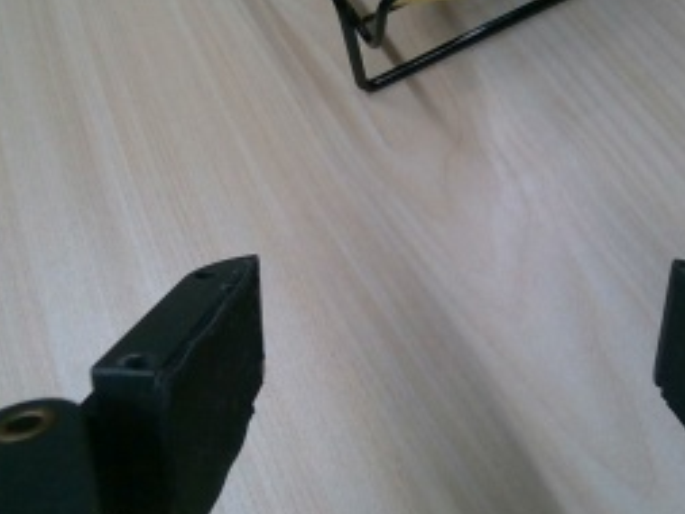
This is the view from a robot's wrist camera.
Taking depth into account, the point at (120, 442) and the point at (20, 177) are 0.186m apart.
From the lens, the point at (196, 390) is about 0.074m away.
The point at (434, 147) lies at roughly 0.197m from the camera.
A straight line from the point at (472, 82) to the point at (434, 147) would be 0.031m long.
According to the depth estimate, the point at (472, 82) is 0.206m from the camera.
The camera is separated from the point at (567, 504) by 0.144m.
